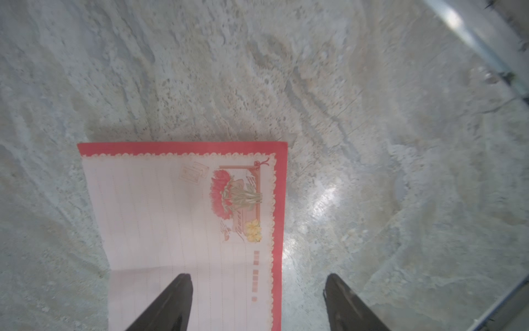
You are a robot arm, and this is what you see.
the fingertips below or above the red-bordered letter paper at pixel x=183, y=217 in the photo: Below.
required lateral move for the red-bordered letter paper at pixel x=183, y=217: Left.
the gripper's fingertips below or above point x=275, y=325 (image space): Above.
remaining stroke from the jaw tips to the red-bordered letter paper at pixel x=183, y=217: 0.04 meters.
